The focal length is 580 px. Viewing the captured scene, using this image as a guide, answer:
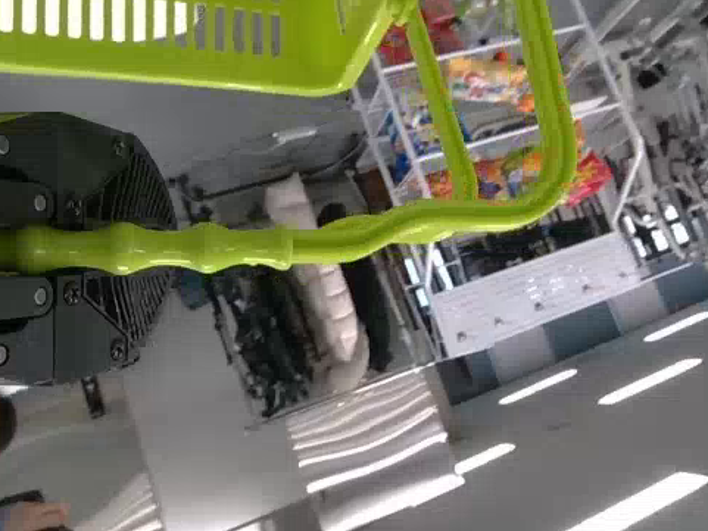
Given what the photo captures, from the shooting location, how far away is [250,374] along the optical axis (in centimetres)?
339.4

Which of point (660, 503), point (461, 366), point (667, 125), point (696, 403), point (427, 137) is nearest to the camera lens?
point (427, 137)

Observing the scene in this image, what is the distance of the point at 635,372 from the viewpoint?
6.59 metres

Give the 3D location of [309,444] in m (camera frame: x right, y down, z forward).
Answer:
(-0.286, 1.173, 3.821)

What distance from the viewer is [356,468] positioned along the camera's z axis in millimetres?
3866

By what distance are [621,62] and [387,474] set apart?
3.08m

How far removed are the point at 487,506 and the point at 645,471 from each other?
44.89 inches

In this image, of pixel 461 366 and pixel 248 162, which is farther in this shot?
pixel 461 366

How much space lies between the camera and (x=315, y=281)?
3.42 meters

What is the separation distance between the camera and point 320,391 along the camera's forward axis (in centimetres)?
382.0

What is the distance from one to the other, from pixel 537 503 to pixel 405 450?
99.7 cm

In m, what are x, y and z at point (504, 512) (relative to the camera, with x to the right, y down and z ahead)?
(1.045, 1.720, 4.031)

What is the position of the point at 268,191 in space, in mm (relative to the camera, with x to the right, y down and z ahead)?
(-512, -445, 3492)

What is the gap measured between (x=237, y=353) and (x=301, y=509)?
1150 millimetres

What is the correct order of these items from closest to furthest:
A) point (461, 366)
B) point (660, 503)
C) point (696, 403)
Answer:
point (660, 503)
point (696, 403)
point (461, 366)

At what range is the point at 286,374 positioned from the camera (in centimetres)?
330.4

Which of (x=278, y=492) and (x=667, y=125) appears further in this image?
(x=278, y=492)

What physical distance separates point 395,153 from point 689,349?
6373 mm

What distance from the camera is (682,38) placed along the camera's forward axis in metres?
3.71

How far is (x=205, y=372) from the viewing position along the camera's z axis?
5053mm

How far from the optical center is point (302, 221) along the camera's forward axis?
3.50m

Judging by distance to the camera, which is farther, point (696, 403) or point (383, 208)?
point (696, 403)

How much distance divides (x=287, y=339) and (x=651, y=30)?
2925mm
